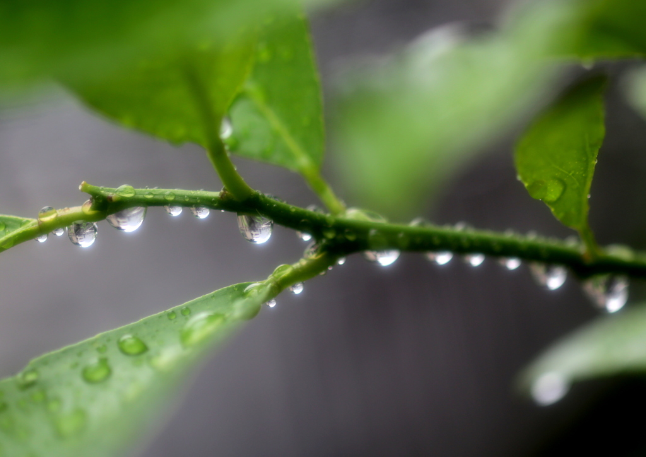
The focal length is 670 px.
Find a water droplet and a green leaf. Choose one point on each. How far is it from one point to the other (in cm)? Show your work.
Water droplet: at (200, 327), depth ≈ 6.1 cm
Green leaf: at (175, 89), depth ≈ 6.4 cm
Gap in the image plane ≈ 2.2 cm
Depth gap = 6.4 - 6.1 = 0.3 cm
Distance = sqrt(gap in the image plane^2 + depth gap^2) = sqrt(2.2^2 + 0.3^2) = 2.2 cm
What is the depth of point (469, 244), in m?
0.09
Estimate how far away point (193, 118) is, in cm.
6.7
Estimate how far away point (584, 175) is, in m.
0.09
